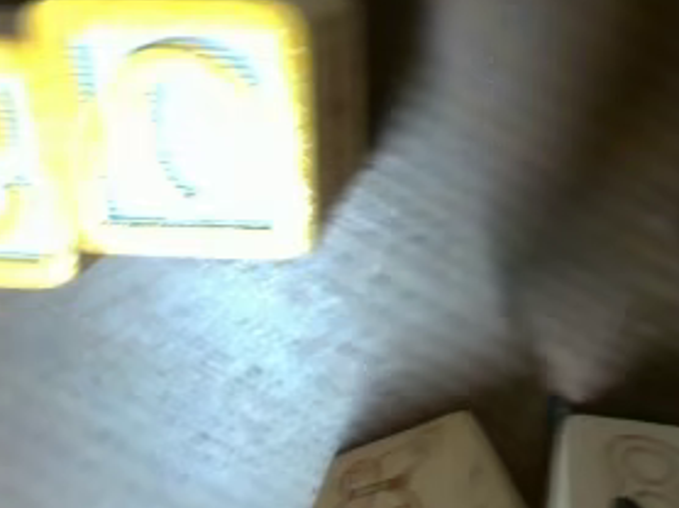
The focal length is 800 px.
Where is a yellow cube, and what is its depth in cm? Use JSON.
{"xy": [201, 67], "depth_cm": 8.6}
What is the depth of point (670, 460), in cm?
12.3
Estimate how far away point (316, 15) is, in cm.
9.0
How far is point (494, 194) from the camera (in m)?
0.120
